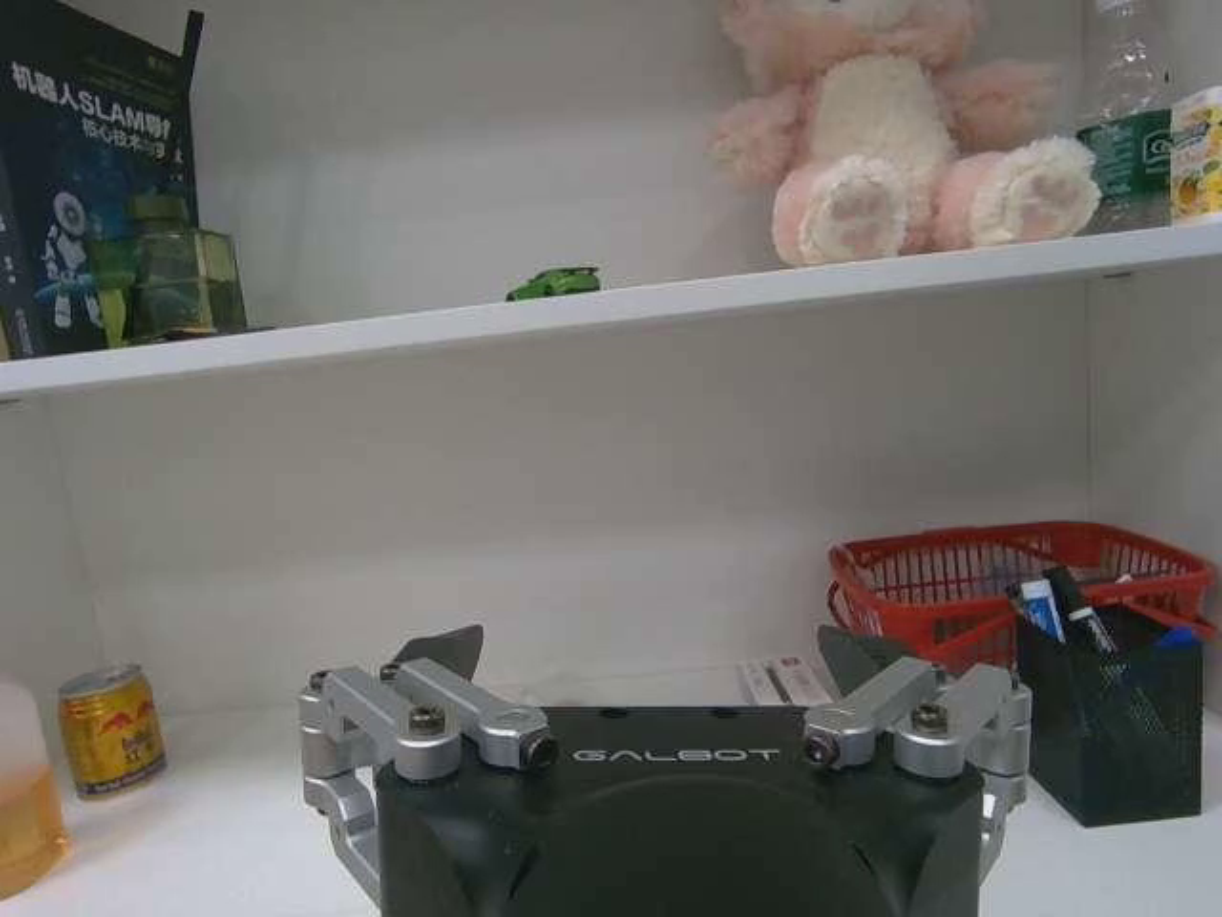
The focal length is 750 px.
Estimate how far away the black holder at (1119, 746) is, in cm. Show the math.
True span ≈ 12.8 cm
Endpoints: (1104, 609), (1128, 822)
Span in pixels = √((1128 - 1104)² + (822 - 609)²) = 214 px
Depth = focal length × true span / span in pixels = 750 × 12.8 / 214 = 44.9 cm
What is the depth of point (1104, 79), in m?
0.519
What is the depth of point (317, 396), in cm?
69.1
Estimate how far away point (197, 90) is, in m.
0.651
